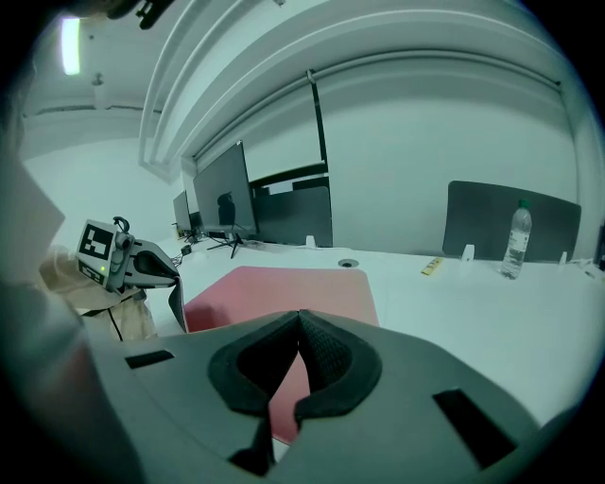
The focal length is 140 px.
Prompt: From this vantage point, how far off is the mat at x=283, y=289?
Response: Approx. 34.7 centimeters

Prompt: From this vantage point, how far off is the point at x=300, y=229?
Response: Approx. 62.3 centimeters

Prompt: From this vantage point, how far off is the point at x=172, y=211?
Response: Approx. 179.2 centimeters

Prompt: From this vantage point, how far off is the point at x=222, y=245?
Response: Approx. 81.3 centimeters

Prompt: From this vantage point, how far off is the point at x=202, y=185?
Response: Approx. 71.0 centimeters

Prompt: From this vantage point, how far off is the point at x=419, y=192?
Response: Approx. 55.2 centimeters

